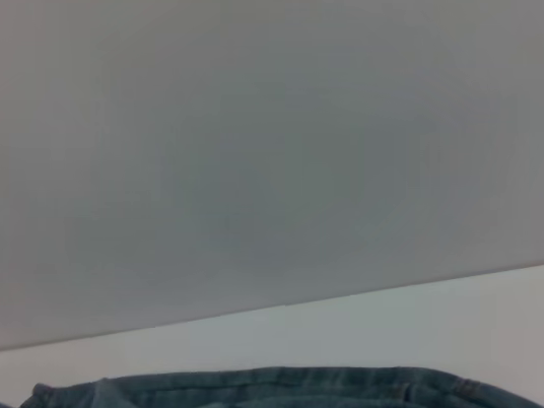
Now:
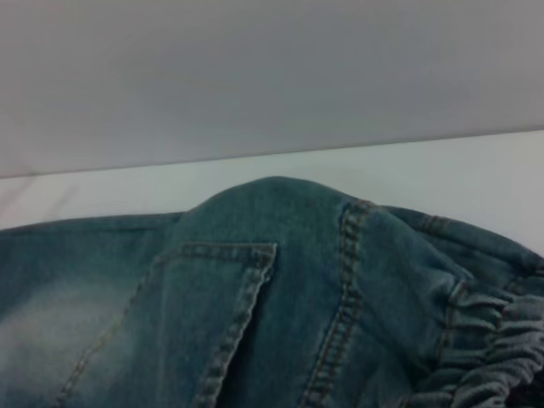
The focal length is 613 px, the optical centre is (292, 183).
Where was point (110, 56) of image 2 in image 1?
[203, 200]
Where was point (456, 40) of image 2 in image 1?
[523, 164]
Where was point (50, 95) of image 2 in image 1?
[147, 242]
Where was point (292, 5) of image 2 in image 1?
[366, 142]
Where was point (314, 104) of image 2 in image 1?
[390, 235]
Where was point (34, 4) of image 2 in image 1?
[141, 158]
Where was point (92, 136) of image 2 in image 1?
[182, 280]
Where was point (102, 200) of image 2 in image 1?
[187, 342]
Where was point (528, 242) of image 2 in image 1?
out of view
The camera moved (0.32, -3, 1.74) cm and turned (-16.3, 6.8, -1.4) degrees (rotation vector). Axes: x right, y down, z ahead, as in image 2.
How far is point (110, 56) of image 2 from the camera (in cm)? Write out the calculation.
Match in image 1: (203, 200)
Lens distortion: small
Corrected for the turn = (203, 200) rotated by (16.3, -6.8, 1.4) degrees = (124, 17)
Parallax in y = 17 - 56 = -39 px
Pixels from centre = 17 - 183 = -166 px
Depth = (focal length * move down - pixels from centre * move ahead) / parallax = (613 * (-3) - (-166) * 1.74) / (-39) = (-1839 - (-288.84)) / (-39) = -1550.16 / (-39) = 39.7 cm
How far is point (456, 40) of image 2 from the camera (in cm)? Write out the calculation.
Match in image 1: (523, 164)
Lens distortion: small
Corrected for the turn = (523, 164) rotated by (16.3, -6.8, 1.4) degrees = (454, -8)
Parallax in y = -8 - 40 = -48 px
Pixels from centre = -8 - 183 = -191 px
Depth = (focal length * move down - pixels from centre * move ahead) / parallax = (613 * (-3) - (-191) * 1.74) / (-48) = (-1839 - (-332.34)) / (-48) = -1506.66 / (-48) = 31.4 cm
